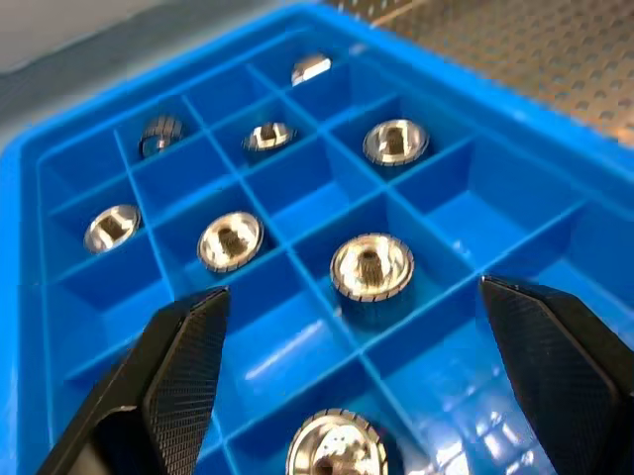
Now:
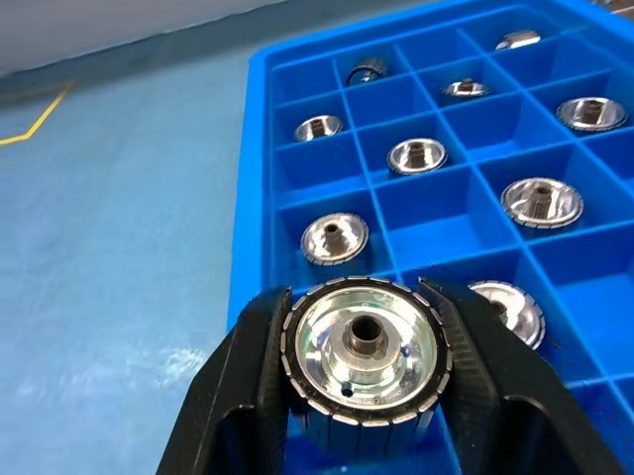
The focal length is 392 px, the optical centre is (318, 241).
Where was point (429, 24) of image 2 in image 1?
[213, 67]
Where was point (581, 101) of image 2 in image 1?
[382, 129]
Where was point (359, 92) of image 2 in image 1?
[149, 170]
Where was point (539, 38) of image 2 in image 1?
[329, 61]
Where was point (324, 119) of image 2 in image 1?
[115, 213]
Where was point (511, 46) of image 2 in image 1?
[304, 75]
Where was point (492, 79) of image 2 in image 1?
[293, 120]
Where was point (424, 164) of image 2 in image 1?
[242, 249]
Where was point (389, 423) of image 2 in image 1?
out of view
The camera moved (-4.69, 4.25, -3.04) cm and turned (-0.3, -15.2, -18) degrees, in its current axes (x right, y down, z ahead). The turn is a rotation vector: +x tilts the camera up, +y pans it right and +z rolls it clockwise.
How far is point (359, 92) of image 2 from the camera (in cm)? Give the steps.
Match in image 1: (149, 170)
Lens distortion: small
With the camera's turn undone = (149, 170) rotated by (0.3, 15.2, 18) degrees = (288, 143)
Parallax in x = 288 − 359 = -71 px
Pixels from centre = 288 − 318 = -30 px
Depth = (focal length × move right − pixels from centre × move ahead) ÷ parallax = (392 × (-4.69) − (-30) × (-3.04)) ÷ (-71) = (-1838.48 − 91.2) ÷ (-71) = -1929.68 ÷ (-71) = 27.2 cm
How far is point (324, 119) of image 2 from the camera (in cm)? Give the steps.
Match in image 1: (115, 213)
Lens distortion: small
With the camera's turn undone = (115, 213) rotated by (0.3, 15.2, 18) degrees = (248, 173)
Parallax in x = 248 − 324 = -76 px
Pixels from centre = 248 − 318 = -70 px
Depth = (focal length × move right − pixels from centre × move ahead) ÷ parallax = (392 × (-4.69) − (-70) × (-3.04)) ÷ (-76) = (-1838.48 − 212.8) ÷ (-76) = -2051.28 ÷ (-76) = 27.0 cm
